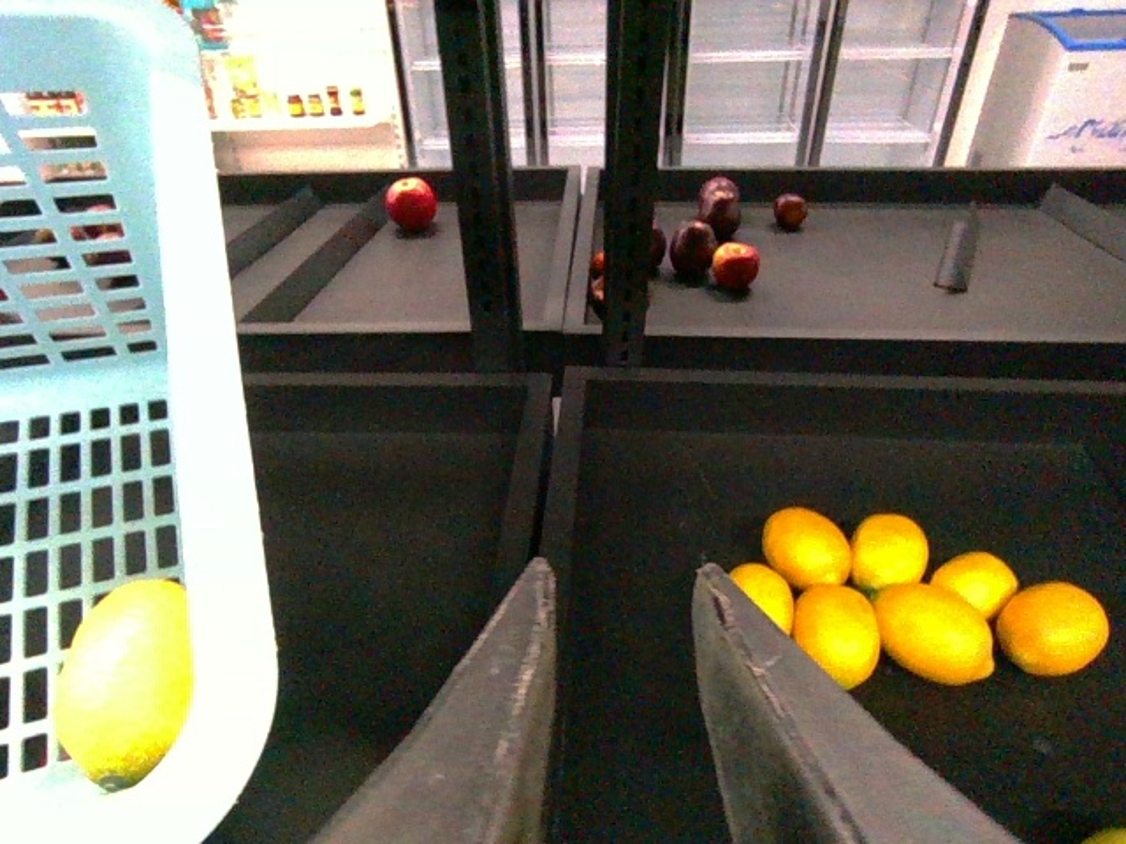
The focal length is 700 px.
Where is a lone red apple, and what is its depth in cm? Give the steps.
Pixel: (414, 203)
Edges: (410, 178), (410, 234)
Apparent span = 234 - 178 = 56 px
Actual span ~ 10.7 cm
Distance from the camera = focal length * actual span / apparent span = 700 * 10.7 / 56 = 133.7 cm
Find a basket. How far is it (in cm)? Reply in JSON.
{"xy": [104, 403], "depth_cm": 36.1}
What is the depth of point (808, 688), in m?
0.073
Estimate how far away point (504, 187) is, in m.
0.740
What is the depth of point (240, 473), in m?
0.182
